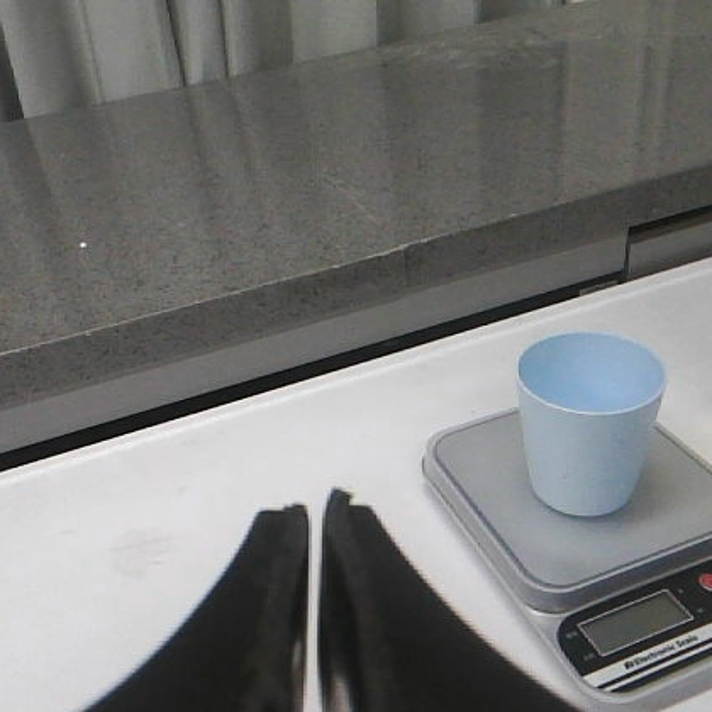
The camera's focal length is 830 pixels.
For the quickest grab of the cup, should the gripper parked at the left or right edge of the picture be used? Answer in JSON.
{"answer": "right"}
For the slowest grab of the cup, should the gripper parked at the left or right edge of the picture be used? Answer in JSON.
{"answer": "left"}
